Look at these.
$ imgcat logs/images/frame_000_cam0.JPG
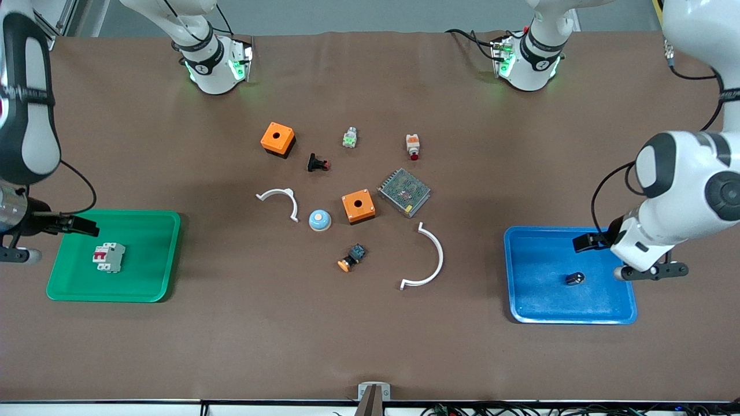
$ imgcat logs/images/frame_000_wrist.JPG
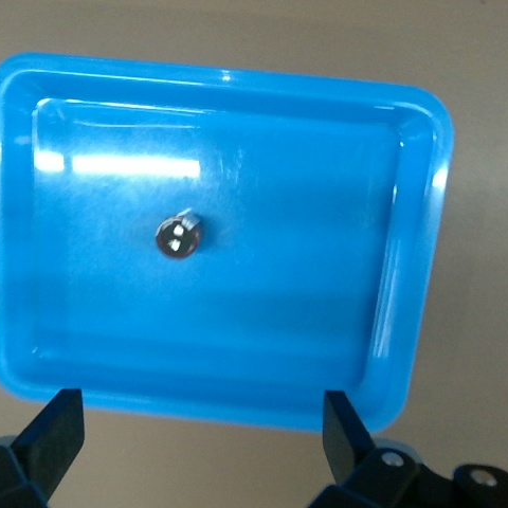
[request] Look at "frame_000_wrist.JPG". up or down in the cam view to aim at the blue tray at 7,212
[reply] Up, toward the blue tray at 7,212.
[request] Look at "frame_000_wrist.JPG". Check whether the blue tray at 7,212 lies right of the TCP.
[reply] no
